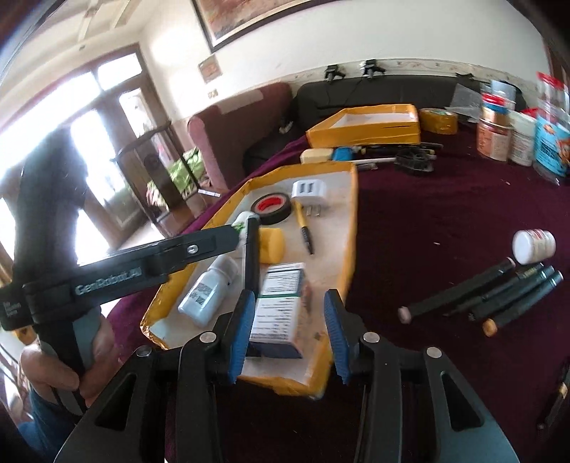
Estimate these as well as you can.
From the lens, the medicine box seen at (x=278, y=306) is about 15.7 cm away.
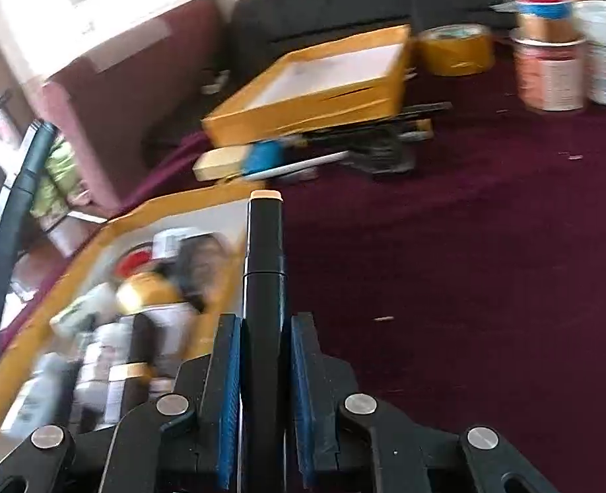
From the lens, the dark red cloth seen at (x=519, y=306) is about 22.4 cm away.
